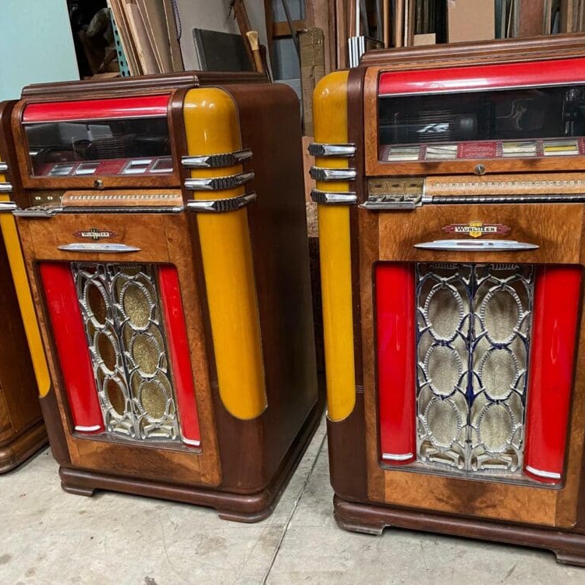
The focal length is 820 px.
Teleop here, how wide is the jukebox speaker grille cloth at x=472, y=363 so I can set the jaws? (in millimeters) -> 287
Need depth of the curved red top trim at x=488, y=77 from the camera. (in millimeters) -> 1875
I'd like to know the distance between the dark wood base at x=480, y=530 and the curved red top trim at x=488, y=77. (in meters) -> 1.187
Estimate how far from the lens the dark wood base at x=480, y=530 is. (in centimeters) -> 221.0
